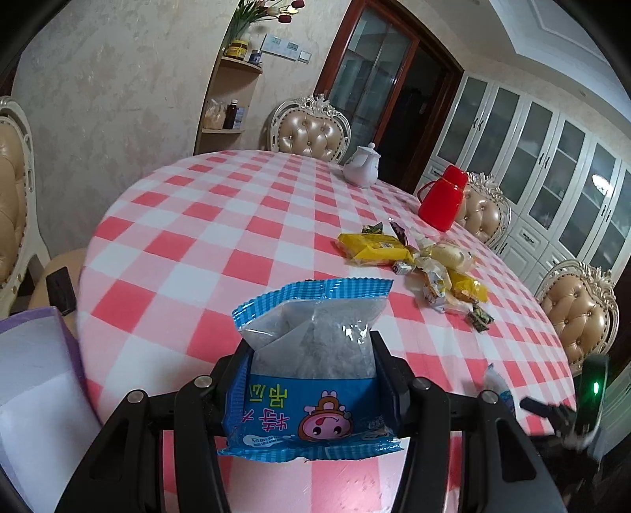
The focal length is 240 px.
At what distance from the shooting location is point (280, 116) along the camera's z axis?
1191 millimetres

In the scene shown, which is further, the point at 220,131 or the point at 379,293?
the point at 220,131

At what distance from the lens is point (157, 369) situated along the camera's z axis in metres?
0.152

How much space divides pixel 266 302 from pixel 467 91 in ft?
9.014

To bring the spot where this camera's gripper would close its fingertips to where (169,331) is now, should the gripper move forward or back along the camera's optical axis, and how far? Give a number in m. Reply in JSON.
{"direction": "forward", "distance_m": 0.052}

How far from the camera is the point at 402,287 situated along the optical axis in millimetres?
363

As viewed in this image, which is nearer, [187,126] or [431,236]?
[431,236]

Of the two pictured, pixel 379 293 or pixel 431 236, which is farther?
pixel 431 236

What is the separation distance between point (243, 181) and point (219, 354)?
441mm

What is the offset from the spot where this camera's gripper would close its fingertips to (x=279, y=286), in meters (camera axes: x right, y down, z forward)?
(-0.036, -0.019, 0.146)

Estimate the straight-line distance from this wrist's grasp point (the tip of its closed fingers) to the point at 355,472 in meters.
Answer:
0.119

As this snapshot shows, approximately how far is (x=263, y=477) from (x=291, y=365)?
10.6cm

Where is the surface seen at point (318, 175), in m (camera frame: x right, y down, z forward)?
(0.024, -0.318, 0.754)

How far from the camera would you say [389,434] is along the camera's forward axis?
7.2 centimetres

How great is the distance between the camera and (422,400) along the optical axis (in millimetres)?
66

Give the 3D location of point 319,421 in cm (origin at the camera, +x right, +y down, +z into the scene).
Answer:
(0.3, 5.4, 7.6)

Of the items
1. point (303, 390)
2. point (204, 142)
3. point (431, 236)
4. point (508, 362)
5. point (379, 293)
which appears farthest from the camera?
point (204, 142)

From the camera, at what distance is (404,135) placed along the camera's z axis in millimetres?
2241

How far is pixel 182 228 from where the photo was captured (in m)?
0.305

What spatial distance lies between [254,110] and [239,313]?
143.2 centimetres

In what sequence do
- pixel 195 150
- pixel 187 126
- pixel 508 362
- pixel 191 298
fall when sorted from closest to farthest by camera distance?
1. pixel 191 298
2. pixel 508 362
3. pixel 187 126
4. pixel 195 150

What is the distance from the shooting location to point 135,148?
0.685m

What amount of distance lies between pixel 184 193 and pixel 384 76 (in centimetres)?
200.6

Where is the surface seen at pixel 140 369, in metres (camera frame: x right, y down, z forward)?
(-0.133, 0.075, 0.144)

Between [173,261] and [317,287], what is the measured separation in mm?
217

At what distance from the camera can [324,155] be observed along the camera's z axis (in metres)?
1.382

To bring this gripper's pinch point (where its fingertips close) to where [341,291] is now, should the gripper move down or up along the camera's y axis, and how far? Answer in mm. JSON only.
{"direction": "up", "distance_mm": 26}
